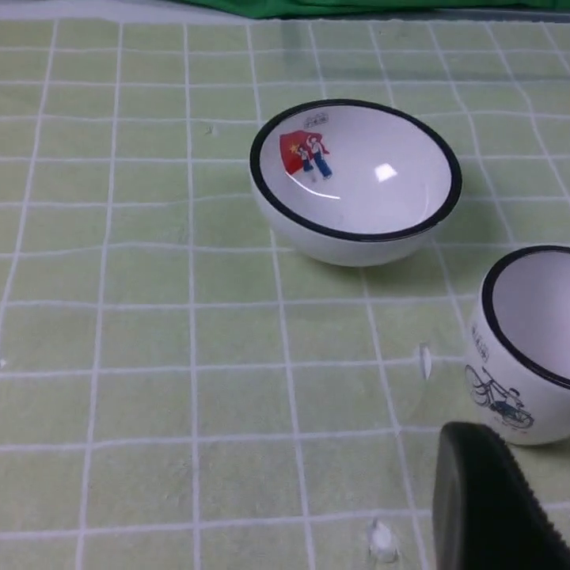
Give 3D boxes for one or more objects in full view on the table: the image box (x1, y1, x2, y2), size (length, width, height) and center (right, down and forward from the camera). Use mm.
- white bowl: [249, 99, 462, 267]; [108, 107, 51]; [34, -47, 396] mm

